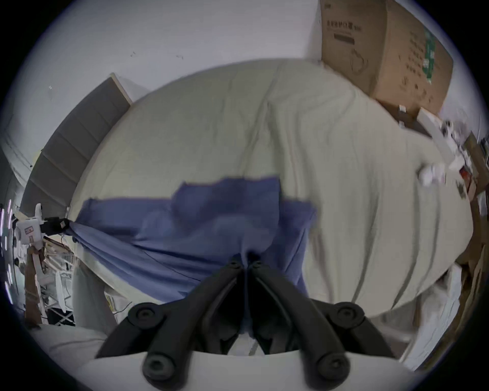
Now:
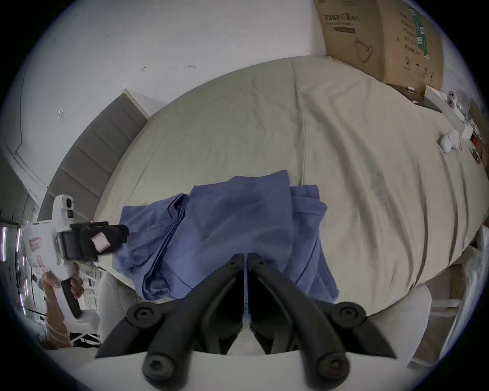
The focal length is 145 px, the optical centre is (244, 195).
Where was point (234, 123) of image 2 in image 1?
[195, 129]
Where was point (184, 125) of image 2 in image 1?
[156, 122]
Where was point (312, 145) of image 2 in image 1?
[255, 166]
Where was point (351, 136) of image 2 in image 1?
[300, 158]
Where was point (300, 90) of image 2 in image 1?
[269, 99]
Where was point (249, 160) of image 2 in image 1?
[194, 173]
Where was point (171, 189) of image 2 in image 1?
[131, 189]
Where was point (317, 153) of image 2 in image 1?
[257, 174]
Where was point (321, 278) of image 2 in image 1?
hidden
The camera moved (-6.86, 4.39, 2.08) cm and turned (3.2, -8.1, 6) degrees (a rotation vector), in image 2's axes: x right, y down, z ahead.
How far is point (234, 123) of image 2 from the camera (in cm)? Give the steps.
Same point in image 1: (195, 129)
Lens distortion: too large to triangulate
Depth by eye ≈ 33.6 cm
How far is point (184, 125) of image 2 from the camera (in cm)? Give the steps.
Same point in image 1: (156, 122)
Lens distortion: too large to triangulate
Depth by eye ≈ 46.1 cm
